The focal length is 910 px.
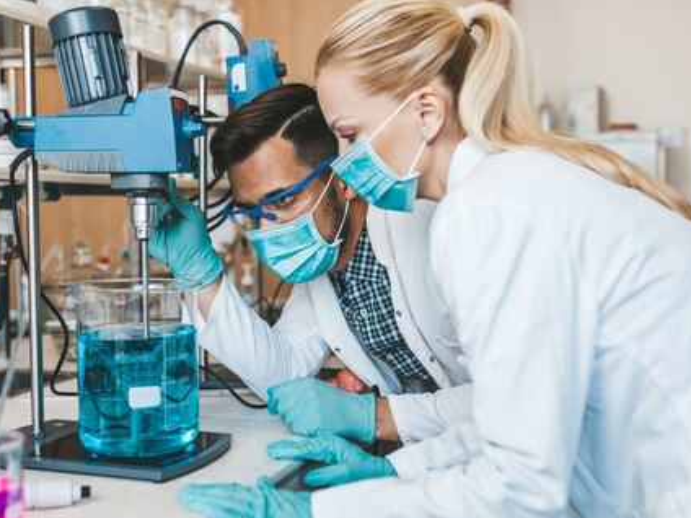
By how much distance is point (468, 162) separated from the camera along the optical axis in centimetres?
109

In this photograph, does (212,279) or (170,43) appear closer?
(212,279)

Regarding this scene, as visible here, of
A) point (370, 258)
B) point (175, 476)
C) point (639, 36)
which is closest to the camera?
point (175, 476)

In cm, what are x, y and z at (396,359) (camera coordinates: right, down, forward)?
(9, 18, 163)

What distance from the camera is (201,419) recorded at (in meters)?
1.39

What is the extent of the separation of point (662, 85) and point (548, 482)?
363 centimetres

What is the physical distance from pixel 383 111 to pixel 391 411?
0.49 metres

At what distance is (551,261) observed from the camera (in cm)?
89

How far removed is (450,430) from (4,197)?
1047 mm

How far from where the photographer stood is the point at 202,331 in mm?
1519

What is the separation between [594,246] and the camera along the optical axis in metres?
0.93

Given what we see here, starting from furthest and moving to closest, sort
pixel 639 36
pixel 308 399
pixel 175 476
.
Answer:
pixel 639 36, pixel 308 399, pixel 175 476

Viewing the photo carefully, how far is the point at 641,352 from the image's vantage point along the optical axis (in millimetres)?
950

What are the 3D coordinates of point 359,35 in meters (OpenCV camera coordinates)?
(0.02, -0.27, 1.11)

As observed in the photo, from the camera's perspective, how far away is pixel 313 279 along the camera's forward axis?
5.30ft

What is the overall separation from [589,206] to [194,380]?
1.78 feet

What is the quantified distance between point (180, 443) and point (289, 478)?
0.48 ft

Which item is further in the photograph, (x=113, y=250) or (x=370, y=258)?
(x=113, y=250)

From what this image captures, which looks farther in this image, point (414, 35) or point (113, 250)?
point (113, 250)

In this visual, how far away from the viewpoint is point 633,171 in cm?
110

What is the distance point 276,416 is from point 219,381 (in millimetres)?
239

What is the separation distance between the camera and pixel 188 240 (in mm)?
1451

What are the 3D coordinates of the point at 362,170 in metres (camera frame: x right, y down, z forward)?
(0.02, -0.11, 1.15)
